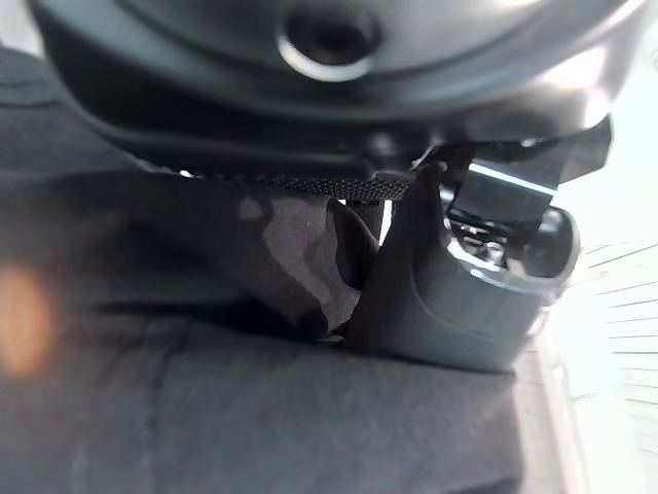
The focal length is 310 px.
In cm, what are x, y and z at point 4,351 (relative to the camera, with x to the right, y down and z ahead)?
(-4.9, 1.3, 4.4)

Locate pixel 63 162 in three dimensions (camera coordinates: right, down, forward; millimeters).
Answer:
(-68, -23, 75)

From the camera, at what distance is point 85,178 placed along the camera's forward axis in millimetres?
65

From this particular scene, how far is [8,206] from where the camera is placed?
54 millimetres

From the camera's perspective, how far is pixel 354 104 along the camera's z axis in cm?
4.5

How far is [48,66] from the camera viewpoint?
0.142ft

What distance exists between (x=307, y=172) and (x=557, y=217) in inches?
2.08

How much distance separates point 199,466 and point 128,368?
1.8 centimetres

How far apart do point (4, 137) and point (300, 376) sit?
8.6 centimetres

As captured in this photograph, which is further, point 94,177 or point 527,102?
point 94,177

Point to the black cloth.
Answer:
(206, 391)

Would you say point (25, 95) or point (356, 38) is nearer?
point (356, 38)

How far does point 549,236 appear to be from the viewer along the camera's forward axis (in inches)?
2.48

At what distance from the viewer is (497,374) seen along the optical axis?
2.42 inches

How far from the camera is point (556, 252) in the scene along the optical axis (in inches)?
2.39

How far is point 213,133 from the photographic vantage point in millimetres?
53
